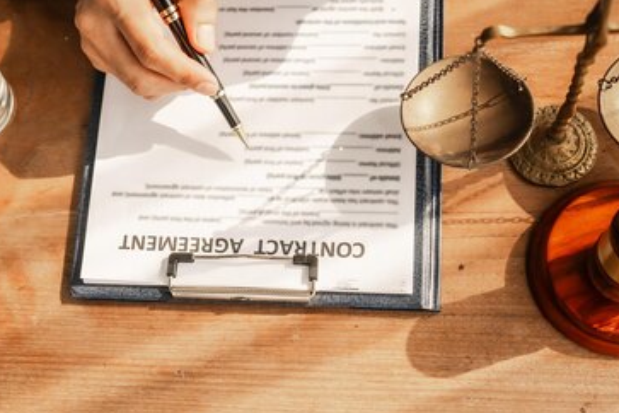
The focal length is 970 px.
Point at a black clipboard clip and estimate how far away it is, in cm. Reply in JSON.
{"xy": [229, 270], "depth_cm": 57.1}
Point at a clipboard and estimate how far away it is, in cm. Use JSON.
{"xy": [287, 267], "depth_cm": 56.8}
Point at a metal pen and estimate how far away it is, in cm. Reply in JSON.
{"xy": [174, 19], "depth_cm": 58.3}
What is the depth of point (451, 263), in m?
0.57
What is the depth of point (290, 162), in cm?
59.1
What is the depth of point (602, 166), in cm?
56.9
